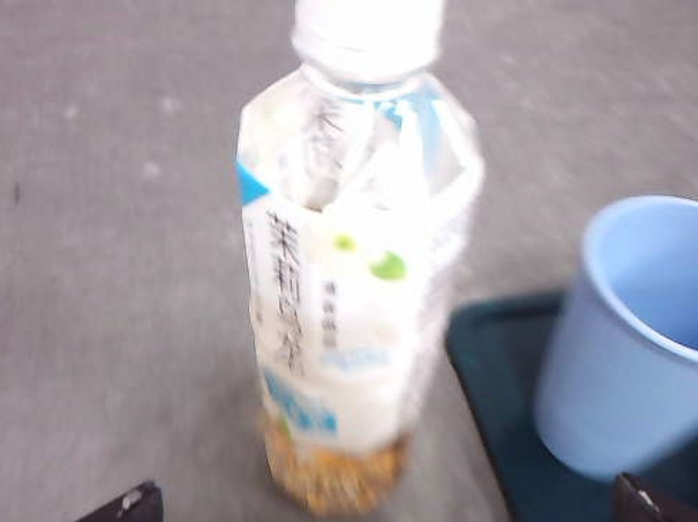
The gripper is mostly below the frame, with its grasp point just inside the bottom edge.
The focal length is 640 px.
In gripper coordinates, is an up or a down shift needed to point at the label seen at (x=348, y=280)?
Up.
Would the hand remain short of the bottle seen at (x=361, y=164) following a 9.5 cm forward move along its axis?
No.
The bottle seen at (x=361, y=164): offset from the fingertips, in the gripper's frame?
Left: 0.8 cm, then up: 5.7 cm, then forward: 4.7 cm.
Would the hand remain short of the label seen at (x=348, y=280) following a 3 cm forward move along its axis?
Yes.
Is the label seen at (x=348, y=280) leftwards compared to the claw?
Yes.
